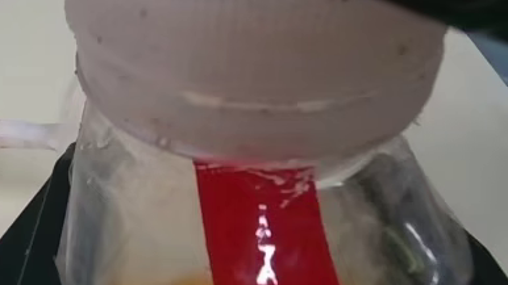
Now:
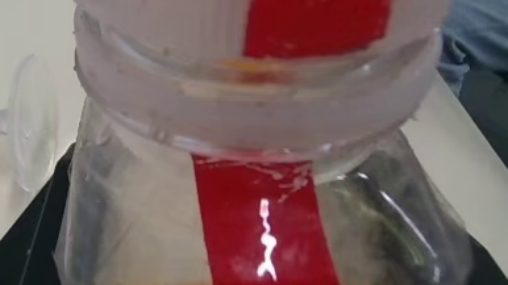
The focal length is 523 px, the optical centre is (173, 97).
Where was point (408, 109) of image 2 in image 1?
on the gripper
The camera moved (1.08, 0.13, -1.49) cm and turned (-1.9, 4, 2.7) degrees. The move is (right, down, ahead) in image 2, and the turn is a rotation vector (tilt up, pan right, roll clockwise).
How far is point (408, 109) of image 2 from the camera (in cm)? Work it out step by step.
Match in image 1: it moves with the camera, so can't triangulate
Depth ~ 6.6 cm
